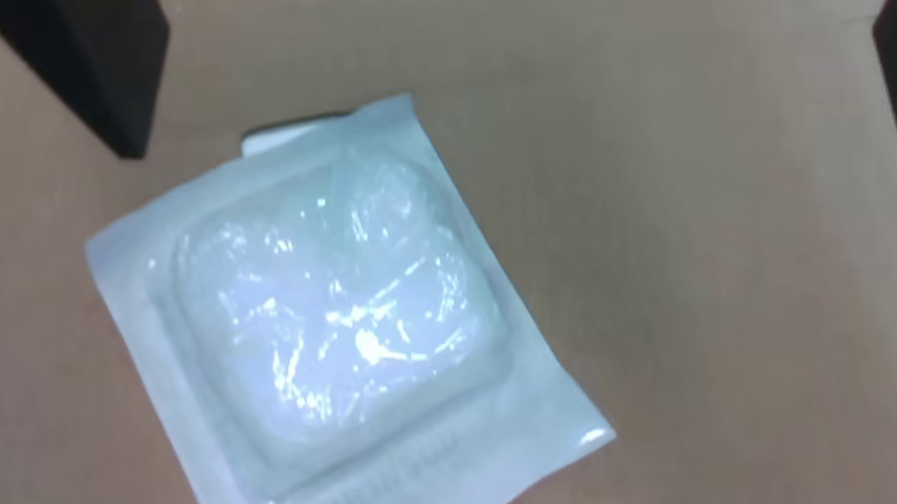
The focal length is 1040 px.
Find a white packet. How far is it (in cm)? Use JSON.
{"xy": [356, 385], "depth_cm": 18.9}
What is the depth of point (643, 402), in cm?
21.7
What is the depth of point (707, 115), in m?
0.247
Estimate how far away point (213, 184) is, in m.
0.206
